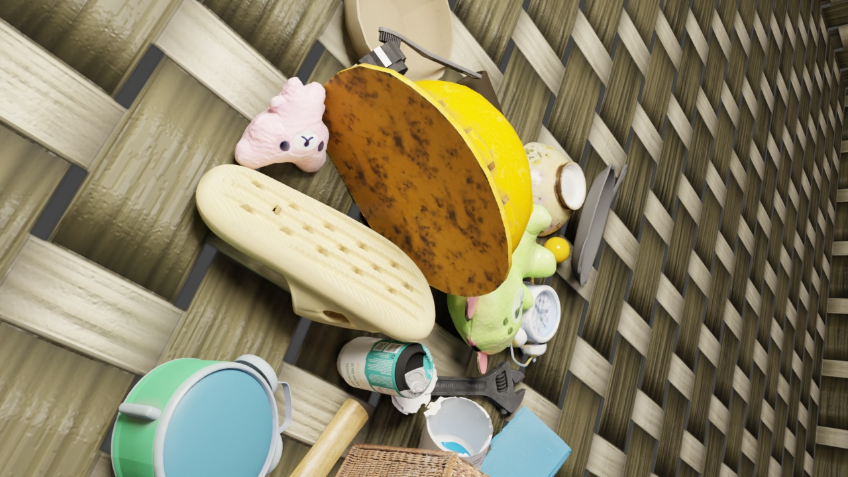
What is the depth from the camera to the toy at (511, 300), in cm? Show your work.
Edge pixels: (551, 216), (451, 320)
Actual span across the view: about 18.3 cm
Span in pixels = sqrt((551 - 451)^2 + (320 - 216)^2) = 144 px
Focal length: about 610 px
Distance from the camera = focal length * actual span / span in pixels = 610 * 18.3 / 144 = 77.5 cm
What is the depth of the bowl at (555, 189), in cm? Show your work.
Edge pixels: (537, 142), (552, 233)
Actual span across the view: about 13.9 cm
Span in pixels = sqrt((552 - 537)^2 + (233 - 142)^2) = 92 px
Distance from the camera = focal length * actual span / span in pixels = 610 * 13.9 / 92 = 92.2 cm
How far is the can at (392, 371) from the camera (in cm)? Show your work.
Edge pixels: (337, 360), (435, 375)
Actual span across the view: about 10.3 cm
Span in pixels = sqrt((435 - 337)^2 + (375 - 360)^2) = 99 px
Distance from the camera = focal length * actual span / span in pixels = 610 * 10.3 / 99 = 63.5 cm
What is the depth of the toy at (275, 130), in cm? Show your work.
Edge pixels: (297, 77), (297, 166)
Actual span across the view: about 8.5 cm
Span in pixels = 166 - 77 = 89 px
Distance from the camera = focal length * actual span / span in pixels = 610 * 8.5 / 89 = 58.3 cm
